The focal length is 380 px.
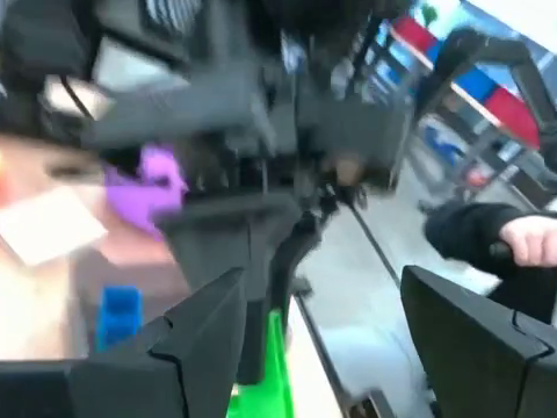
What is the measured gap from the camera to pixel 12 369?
0.035 metres

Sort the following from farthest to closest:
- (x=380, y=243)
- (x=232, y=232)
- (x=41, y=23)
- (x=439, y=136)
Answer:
(x=439, y=136) → (x=380, y=243) → (x=41, y=23) → (x=232, y=232)

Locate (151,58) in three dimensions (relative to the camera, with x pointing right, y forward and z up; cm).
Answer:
(-25.9, 77.3, 30.7)

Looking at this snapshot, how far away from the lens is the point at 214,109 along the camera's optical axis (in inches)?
4.47

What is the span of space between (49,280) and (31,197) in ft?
0.371

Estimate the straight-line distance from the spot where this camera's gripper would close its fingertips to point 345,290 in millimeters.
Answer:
2022

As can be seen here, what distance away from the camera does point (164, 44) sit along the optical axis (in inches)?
30.46

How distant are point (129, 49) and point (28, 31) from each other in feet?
1.190

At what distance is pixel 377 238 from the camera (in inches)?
104.91

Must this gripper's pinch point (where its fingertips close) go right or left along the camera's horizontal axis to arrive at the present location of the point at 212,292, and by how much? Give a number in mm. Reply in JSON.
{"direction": "left", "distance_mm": 28}

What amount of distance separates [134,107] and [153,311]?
1.118ft

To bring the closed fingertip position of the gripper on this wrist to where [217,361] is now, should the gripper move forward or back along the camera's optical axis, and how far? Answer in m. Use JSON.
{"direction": "back", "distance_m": 0.032}

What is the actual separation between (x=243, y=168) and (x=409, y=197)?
3654mm

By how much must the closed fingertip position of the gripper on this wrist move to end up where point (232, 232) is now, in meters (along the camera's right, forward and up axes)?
(-0.032, 0.054, 0.010)

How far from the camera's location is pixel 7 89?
18.50 inches

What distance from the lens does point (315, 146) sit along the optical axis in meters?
0.172

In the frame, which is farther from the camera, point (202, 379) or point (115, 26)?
point (115, 26)

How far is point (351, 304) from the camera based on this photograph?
1992 millimetres

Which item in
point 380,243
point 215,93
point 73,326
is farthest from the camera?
point 380,243

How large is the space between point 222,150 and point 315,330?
43.3 cm

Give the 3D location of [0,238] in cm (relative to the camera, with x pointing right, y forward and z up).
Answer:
(-28.1, 38.3, -3.0)

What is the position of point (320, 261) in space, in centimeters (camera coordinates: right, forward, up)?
(24.0, 212.3, -29.9)

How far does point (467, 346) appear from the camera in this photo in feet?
0.236

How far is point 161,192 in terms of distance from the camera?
16.64 inches

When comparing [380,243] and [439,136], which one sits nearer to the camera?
[380,243]

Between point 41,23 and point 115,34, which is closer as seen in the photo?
point 41,23

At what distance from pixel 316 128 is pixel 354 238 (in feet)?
7.837
